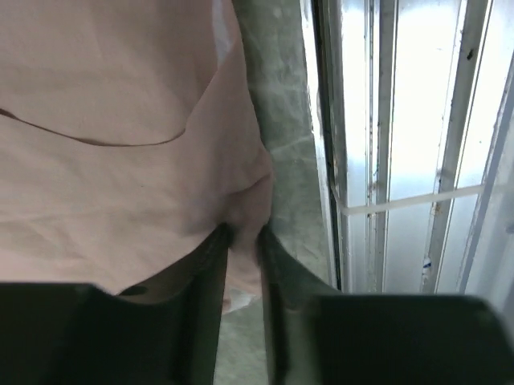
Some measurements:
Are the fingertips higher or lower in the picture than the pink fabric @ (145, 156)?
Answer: lower
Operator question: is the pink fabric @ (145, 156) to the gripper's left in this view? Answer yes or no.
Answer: yes
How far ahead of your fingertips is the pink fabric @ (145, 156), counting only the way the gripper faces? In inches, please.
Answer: 0.4
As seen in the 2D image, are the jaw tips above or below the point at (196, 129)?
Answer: below
